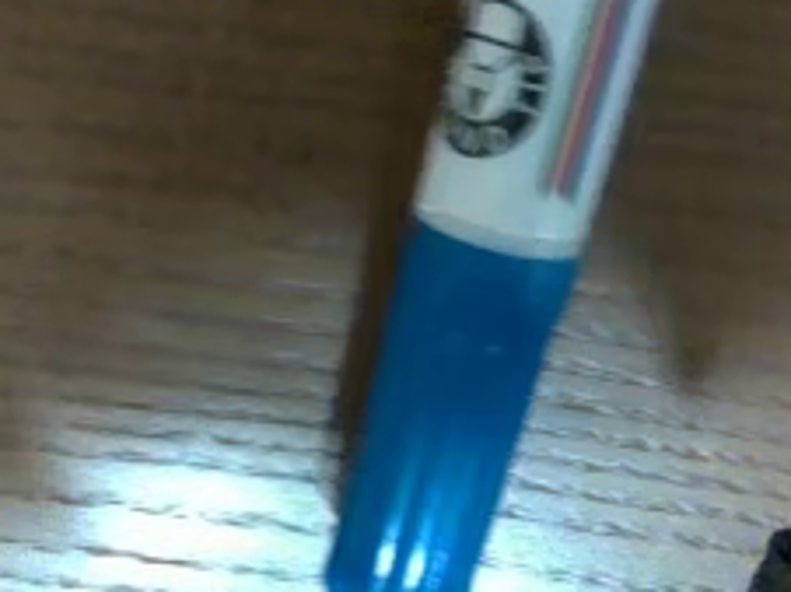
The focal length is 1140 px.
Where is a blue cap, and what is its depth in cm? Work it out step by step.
Position in the image: (477, 303)
Edges: (365, 414), (509, 455)
Size in pixels = sqrt((509 - 365)^2 + (455 - 414)^2) = 150 px
True size: about 1.3 cm
Depth = focal length * true size / size in pixels = 1140 * 1.3 / 150 = 9.9 cm
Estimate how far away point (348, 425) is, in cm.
11.4
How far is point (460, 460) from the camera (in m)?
0.100
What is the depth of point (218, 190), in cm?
10.8
